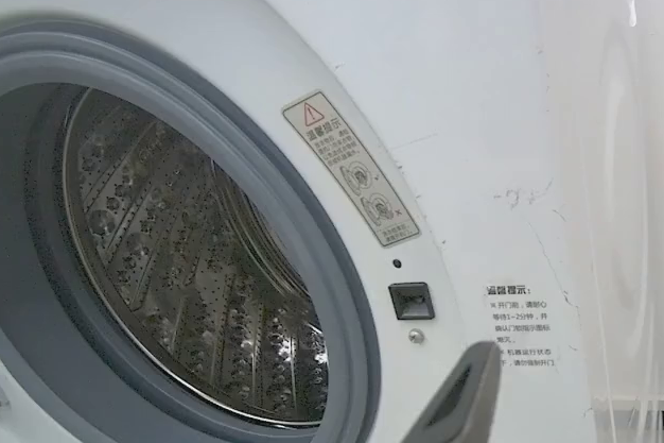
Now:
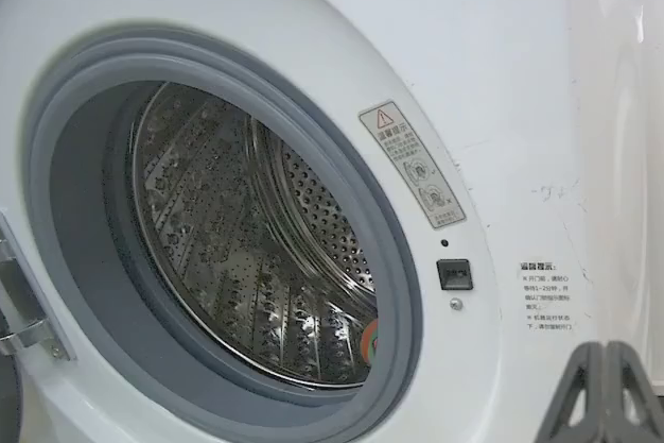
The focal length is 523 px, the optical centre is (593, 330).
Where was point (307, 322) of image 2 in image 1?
[282, 346]
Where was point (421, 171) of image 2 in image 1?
[362, 177]
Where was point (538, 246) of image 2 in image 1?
[507, 266]
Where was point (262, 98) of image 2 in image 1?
[168, 95]
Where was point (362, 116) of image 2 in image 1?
[286, 112]
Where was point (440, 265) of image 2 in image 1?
[394, 289]
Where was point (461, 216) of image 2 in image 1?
[414, 230]
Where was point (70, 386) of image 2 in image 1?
[6, 433]
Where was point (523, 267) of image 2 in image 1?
[490, 291]
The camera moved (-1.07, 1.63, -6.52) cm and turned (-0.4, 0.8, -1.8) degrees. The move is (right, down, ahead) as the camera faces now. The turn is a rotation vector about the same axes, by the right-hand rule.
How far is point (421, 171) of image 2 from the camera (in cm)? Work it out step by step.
In image 1: (362, 177)
Lens distortion: small
Corrected for the turn = (362, 177) rotated by (0.4, -0.8, 1.8) degrees = (358, 165)
Shift in x = 358 - 421 = -63 px
Pixels from centre = 358 - 593 = -235 px
Depth = (focal length * move right - pixels from centre * move ahead) / shift = (523 * (-1.07) - (-235) * (-6.52)) / (-63) = (-559.61 - 1532.2) / (-63) = -2091.81 / (-63) = 33.2 cm
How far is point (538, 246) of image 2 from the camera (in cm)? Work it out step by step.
In image 1: (507, 266)
Lens distortion: small
Corrected for the turn = (507, 266) rotated by (0.4, -0.8, 1.8) degrees = (502, 259)
Shift in x = 502 - 538 = -36 px
Pixels from centre = 502 - 593 = -91 px
Depth = (focal length * move right - pixels from centre * move ahead) / shift = (523 * (-1.07) - (-91) * (-6.52)) / (-36) = (-559.61 - 593.32) / (-36) = -1152.93 / (-36) = 32.0 cm
